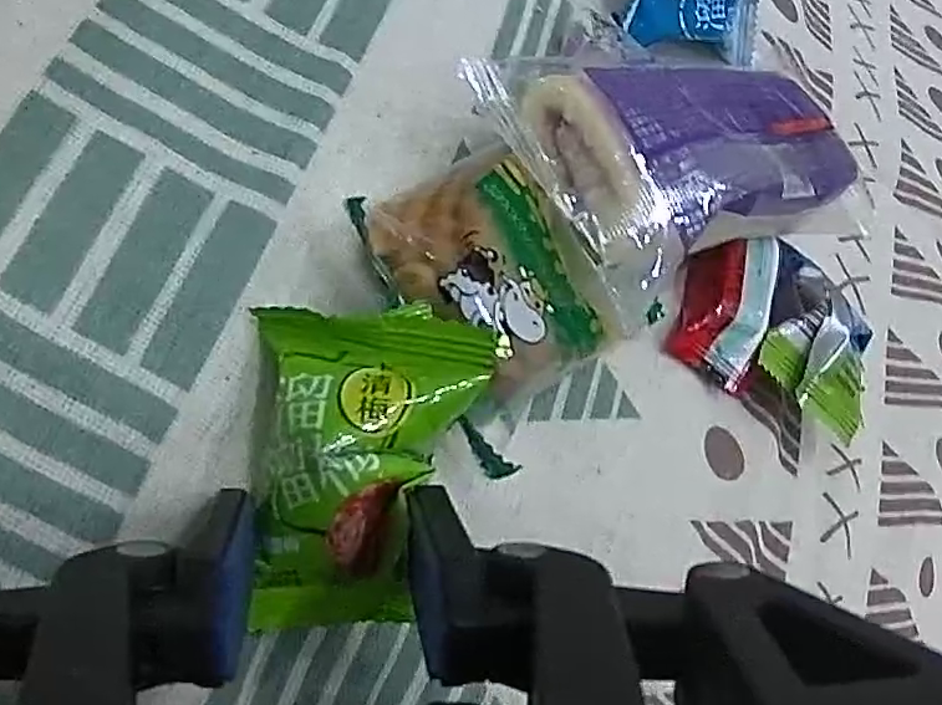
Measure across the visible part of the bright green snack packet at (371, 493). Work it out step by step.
Actual span ~ 5.1 cm
Edge pixels: (369, 619), (374, 315)
Span in pixels = sqrt((374 - 369)**2 + (619 - 315)**2) = 304 px
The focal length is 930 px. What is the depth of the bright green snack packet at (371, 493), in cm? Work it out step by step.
Distance from the camera = focal length * actual span / span in pixels = 930 * 5.1 / 304 = 15.6 cm
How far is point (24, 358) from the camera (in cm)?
15.0
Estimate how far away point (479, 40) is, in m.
0.223
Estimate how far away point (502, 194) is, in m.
0.182
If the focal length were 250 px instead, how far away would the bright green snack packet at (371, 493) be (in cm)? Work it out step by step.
Distance from the camera = focal length * actual span / span in pixels = 250 * 5.1 / 304 = 4.2 cm
